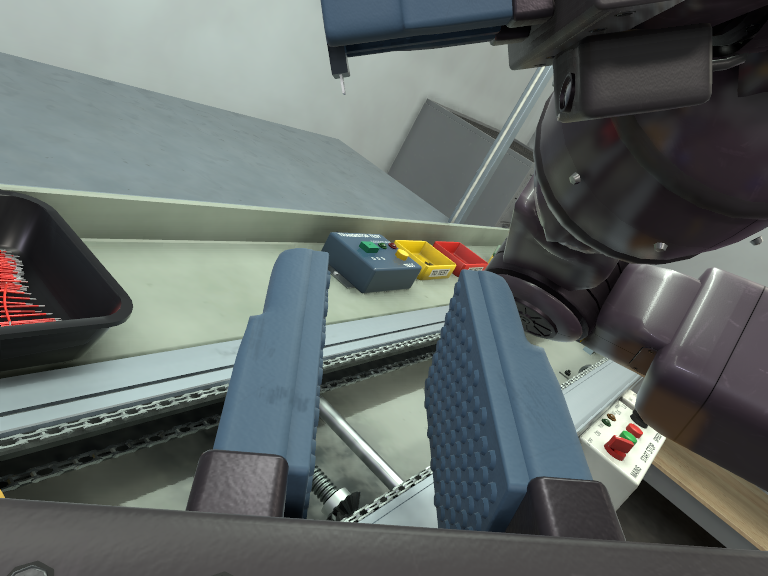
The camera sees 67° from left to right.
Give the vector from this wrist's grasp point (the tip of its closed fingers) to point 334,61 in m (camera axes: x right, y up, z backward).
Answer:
(-0.014, 0.074, -0.038)

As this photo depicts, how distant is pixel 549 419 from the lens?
9.1 cm

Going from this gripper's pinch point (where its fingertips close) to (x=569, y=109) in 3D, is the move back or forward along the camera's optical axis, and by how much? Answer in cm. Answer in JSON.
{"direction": "forward", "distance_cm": 4.2}

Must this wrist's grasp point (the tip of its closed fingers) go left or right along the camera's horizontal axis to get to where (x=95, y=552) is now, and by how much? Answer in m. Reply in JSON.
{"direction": "left", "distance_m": 0.028}

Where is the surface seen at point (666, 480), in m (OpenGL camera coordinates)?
(0.992, -0.676, -2.039)

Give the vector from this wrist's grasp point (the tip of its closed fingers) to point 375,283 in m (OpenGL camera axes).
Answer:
(-0.010, 0.015, -0.623)

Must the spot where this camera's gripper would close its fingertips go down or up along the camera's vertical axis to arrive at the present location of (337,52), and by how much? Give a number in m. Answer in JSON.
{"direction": "up", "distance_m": 0.077}

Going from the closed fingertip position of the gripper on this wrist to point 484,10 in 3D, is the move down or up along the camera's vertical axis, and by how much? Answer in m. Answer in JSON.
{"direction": "up", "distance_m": 0.082}

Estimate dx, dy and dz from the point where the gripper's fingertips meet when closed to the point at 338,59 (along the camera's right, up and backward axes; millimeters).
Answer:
(-13, 75, -37)

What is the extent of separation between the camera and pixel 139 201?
564 mm

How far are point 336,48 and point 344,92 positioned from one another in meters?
0.012

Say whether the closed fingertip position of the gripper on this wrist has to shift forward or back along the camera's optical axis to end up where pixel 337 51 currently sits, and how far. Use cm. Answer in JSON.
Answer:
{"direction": "forward", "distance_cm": 3.7}

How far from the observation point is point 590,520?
76mm

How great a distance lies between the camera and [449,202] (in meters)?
1.972

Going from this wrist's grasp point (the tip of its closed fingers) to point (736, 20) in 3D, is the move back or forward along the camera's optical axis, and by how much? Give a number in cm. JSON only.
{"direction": "forward", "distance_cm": 2.9}

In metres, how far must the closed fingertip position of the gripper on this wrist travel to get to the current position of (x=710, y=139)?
0.166

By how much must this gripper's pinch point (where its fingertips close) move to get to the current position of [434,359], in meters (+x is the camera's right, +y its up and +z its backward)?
(0.012, -0.008, -0.002)

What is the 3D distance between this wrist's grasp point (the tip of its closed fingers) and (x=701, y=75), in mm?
113
